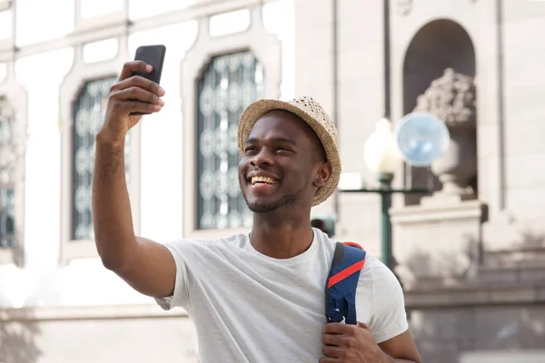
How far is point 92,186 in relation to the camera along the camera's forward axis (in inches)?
121

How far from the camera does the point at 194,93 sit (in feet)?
56.4

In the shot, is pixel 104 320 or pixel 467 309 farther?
pixel 104 320

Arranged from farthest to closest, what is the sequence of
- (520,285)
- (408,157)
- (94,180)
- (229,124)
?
(229,124), (520,285), (408,157), (94,180)

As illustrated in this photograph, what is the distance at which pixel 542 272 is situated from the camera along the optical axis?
517 inches

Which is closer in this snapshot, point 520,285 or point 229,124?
point 520,285

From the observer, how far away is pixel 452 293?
1368cm

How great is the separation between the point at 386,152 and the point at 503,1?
13.0 feet

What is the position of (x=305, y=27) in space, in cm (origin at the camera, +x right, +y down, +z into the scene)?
(49, -228, 1578)

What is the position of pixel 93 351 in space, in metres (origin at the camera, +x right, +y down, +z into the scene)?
(-3.02, 2.87, 17.94)

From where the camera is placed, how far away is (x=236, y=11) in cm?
1686

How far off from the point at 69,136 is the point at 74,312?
10.3 feet

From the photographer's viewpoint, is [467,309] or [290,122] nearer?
[290,122]

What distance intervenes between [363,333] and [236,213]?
13.6 m

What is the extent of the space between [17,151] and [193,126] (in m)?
4.05

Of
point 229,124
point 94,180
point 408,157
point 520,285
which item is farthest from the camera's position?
point 229,124

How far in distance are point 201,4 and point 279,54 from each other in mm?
1949

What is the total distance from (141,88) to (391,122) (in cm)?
1191

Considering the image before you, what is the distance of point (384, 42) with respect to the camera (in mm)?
14914

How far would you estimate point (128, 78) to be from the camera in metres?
2.94

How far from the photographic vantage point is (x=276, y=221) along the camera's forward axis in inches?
137

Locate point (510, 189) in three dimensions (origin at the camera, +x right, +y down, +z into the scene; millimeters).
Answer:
(3030, 98, 13570)

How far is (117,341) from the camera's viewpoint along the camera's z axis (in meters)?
17.6
